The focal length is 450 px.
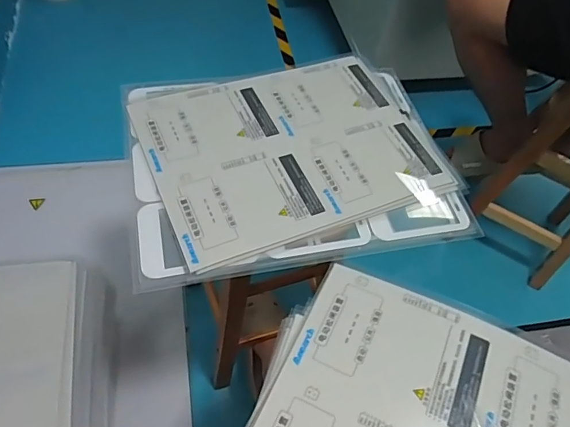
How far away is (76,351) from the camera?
0.764 m

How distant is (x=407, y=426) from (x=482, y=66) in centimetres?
77.9

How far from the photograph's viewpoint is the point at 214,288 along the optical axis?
2.957 feet

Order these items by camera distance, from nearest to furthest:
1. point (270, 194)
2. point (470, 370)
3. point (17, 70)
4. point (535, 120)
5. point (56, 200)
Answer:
1. point (470, 370)
2. point (270, 194)
3. point (535, 120)
4. point (56, 200)
5. point (17, 70)

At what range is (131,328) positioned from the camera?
1.102m

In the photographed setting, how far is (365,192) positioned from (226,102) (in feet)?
0.778

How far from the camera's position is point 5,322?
2.370 ft

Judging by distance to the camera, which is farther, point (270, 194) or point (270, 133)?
point (270, 133)

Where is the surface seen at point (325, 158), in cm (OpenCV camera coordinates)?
(5.5, -7.4, 60.9)

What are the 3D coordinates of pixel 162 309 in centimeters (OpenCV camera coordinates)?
(-31.7, 24.8, 117.0)

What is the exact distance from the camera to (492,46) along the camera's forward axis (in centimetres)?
88.1

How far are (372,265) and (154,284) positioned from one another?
914 millimetres

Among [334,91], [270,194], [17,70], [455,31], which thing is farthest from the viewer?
[17,70]

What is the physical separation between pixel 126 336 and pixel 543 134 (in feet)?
3.561

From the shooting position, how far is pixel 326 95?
68.4cm

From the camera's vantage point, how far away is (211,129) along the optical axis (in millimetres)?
617

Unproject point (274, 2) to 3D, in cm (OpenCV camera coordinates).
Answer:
(-4.5, -87.2, 187.1)

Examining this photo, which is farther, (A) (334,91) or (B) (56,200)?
(B) (56,200)

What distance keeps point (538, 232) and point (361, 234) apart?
0.867 m

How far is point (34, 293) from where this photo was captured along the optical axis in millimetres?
772

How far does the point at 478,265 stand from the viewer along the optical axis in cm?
132.0

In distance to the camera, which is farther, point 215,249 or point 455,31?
point 455,31

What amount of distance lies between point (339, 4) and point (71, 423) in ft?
4.945
